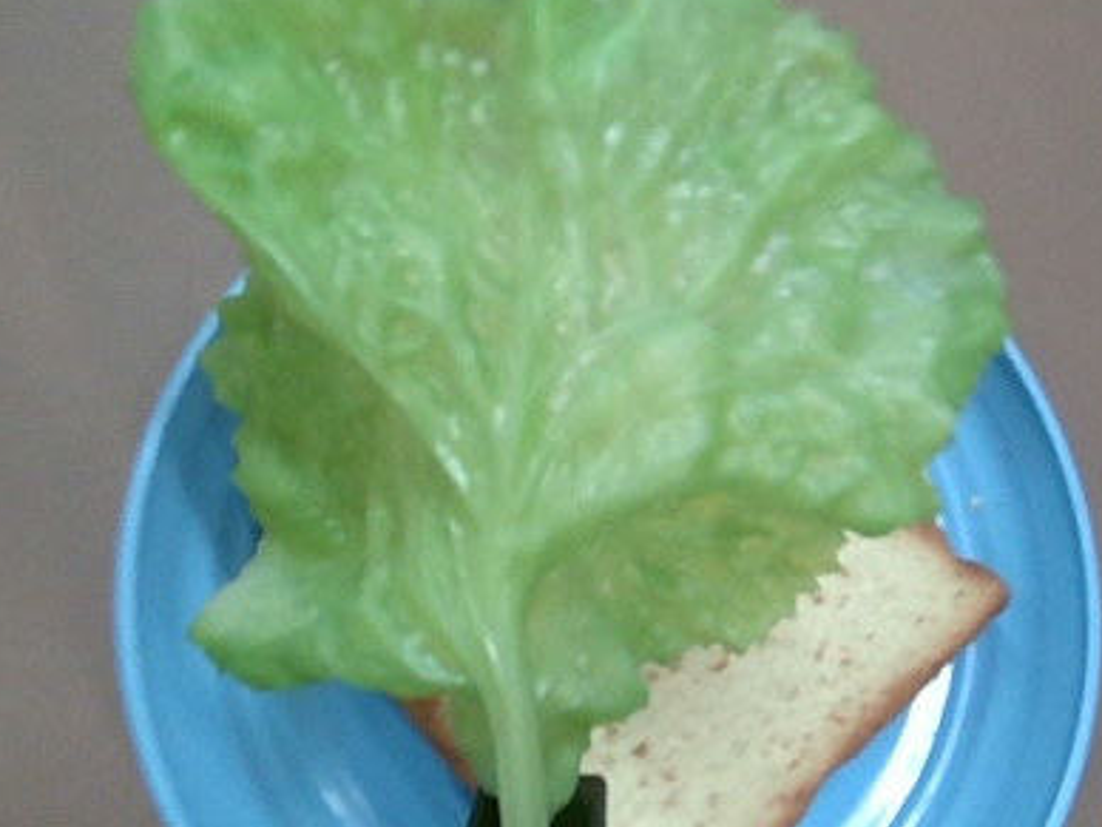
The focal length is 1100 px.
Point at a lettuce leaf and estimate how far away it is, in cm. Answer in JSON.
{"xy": [558, 302], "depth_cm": 12.9}
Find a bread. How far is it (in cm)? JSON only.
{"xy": [773, 714], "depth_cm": 22.2}
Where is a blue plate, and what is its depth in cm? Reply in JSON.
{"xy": [1026, 584], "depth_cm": 24.5}
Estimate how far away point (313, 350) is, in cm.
13.8
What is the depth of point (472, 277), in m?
0.129
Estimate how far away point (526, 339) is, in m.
0.128
